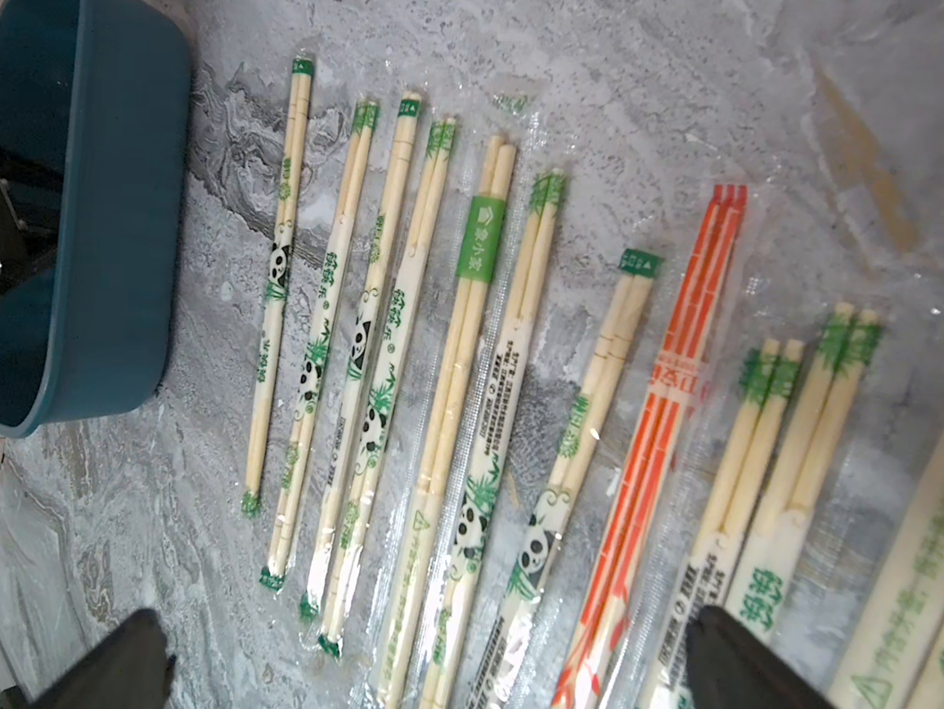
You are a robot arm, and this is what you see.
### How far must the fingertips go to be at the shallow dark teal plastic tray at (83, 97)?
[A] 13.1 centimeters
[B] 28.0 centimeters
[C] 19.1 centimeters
B

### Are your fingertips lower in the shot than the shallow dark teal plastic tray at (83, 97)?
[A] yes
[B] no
A

